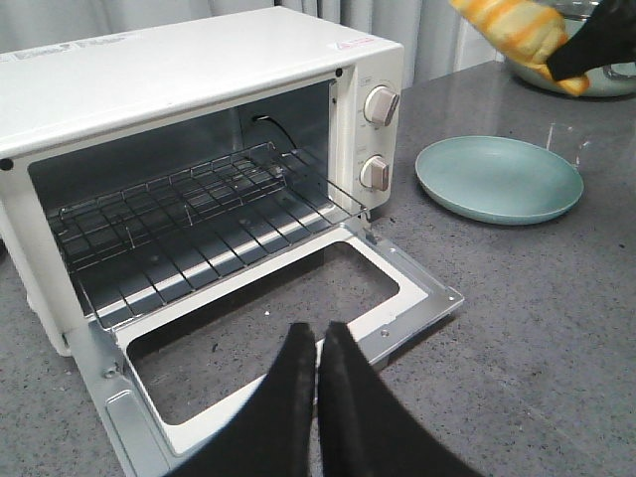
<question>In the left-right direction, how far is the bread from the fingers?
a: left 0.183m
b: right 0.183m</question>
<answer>b</answer>
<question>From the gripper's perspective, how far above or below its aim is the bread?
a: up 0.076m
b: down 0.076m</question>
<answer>a</answer>
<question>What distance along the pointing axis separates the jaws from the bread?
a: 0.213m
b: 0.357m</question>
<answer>b</answer>
